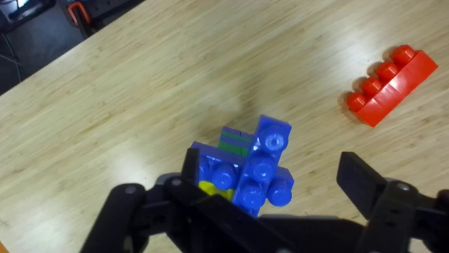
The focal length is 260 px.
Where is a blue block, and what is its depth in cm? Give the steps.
Position in the image: (222, 163)
Opposite edges: (209, 181), (219, 149)
Apparent size = √((219 - 209)² + (181 - 149)²) = 34 px
Actual size ≈ 4.0 cm
Distance = focal length · actual size / apparent size = 260 · 4.0 / 34 = 30.6 cm
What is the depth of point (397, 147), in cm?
44.4
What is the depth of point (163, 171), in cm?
48.0
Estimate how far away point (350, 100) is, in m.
0.413
